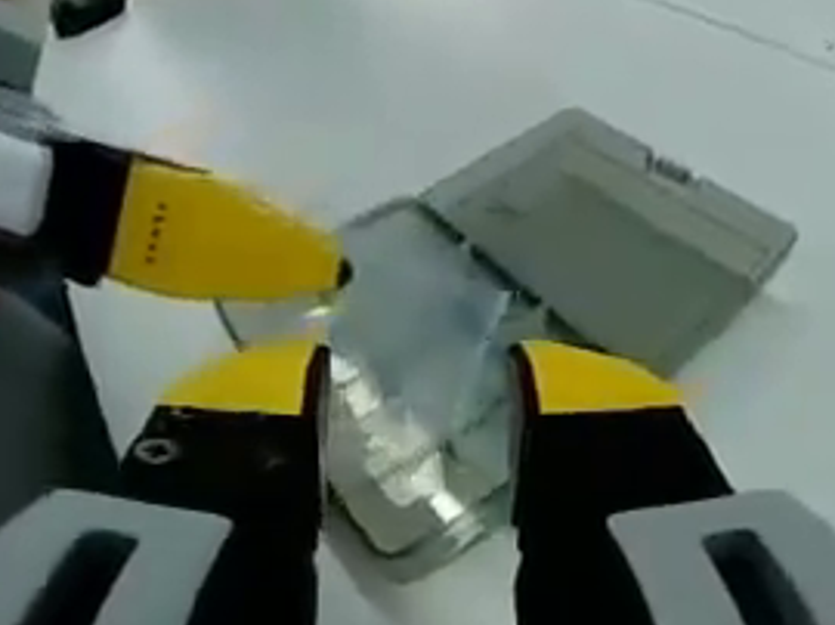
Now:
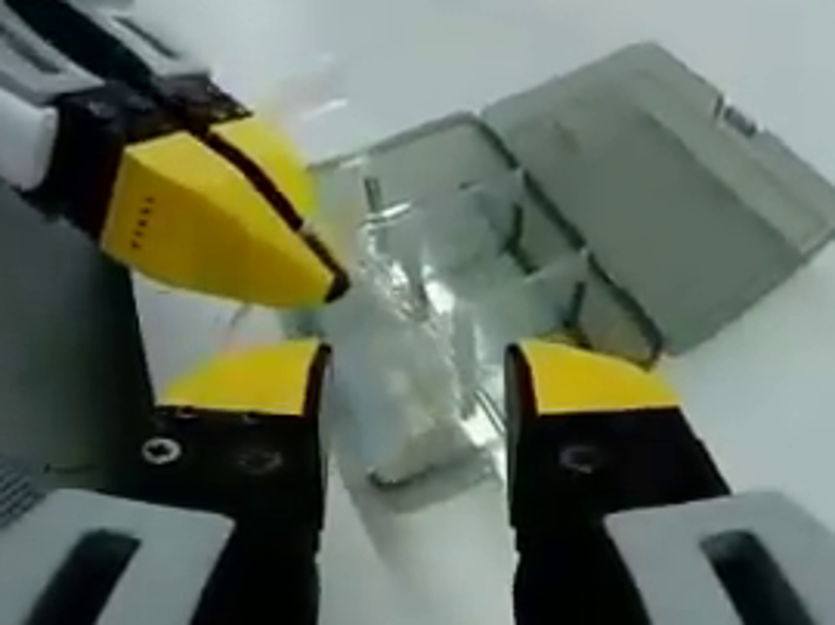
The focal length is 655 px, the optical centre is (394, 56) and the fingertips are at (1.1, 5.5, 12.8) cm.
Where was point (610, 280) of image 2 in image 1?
[571, 328]
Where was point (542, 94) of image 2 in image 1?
[477, 170]
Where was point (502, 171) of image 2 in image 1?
[448, 247]
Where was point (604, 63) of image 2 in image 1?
[532, 134]
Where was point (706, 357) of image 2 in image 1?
[682, 384]
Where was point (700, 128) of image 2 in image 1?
[634, 182]
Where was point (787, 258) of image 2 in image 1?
[738, 287]
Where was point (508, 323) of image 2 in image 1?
[475, 388]
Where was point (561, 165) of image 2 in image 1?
[505, 234]
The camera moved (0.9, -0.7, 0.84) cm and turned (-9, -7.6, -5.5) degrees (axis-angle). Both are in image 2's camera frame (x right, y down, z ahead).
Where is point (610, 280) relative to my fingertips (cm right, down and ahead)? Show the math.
Same point in image 1: (571, 328)
Lens distortion: too large to triangulate
Estimated depth ≈ 24.1 cm
Right of the camera ≈ 8.7 cm
Down from the camera ≈ 9.0 cm
Offset = (right, down, depth) − fingertips = (8.7, 9.0, 24.1) − (1.1, 5.5, 12.8) = (7.6, 3.5, 11.3) cm
Between the fingers? no
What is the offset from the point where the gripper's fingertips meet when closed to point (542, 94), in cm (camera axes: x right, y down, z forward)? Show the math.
Same point in image 1: (477, 170)
Lens distortion: too large to triangulate
Estimated depth ≈ 34.5 cm
Right of the camera ≈ 8.0 cm
Down from the camera ≈ 2.0 cm
Offset = (right, down, depth) − fingertips = (8.0, 2.0, 34.5) − (1.1, 5.5, 12.8) = (6.9, -3.5, 21.7) cm
Between the fingers? no
